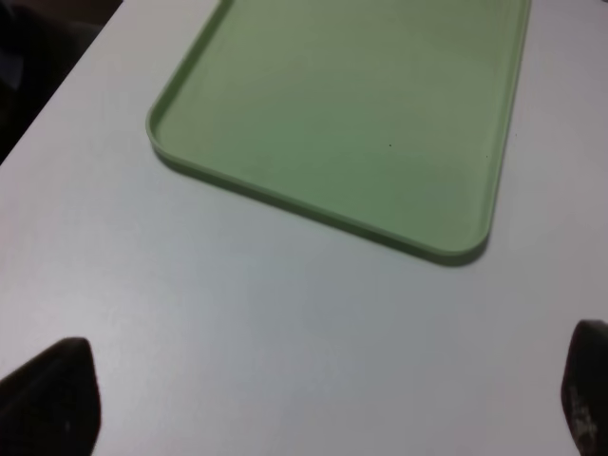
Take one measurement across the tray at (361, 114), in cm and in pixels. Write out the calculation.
Actual size ≈ 26.4 cm
Edge pixels: (174, 76), (507, 136)
Size in pixels = √((507 − 174)² + (136 − 76)²) = 338 px
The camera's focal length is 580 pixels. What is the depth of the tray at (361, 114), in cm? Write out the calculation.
Distance = focal length × actual size ÷ size in pixels = 580 × 26.4 ÷ 338 = 45.3 cm
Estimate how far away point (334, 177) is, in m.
0.42
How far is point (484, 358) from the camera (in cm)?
37.0
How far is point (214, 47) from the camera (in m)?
0.48
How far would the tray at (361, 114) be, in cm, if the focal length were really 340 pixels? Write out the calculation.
Distance = focal length × actual size ÷ size in pixels = 340 × 26.4 ÷ 338 = 26.6 cm
